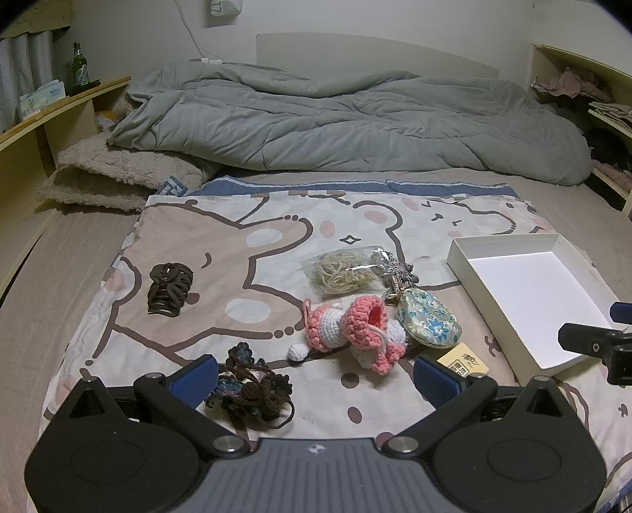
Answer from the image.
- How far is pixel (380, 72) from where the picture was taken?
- 99.5 centimetres.
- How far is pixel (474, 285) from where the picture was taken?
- 40.5 centimetres.
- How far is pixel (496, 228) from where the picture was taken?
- 57.4 centimetres.
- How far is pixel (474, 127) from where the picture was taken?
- 84.2 centimetres.
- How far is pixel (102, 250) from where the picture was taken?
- 50.8 centimetres.
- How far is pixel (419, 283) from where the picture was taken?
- 44.4 centimetres.
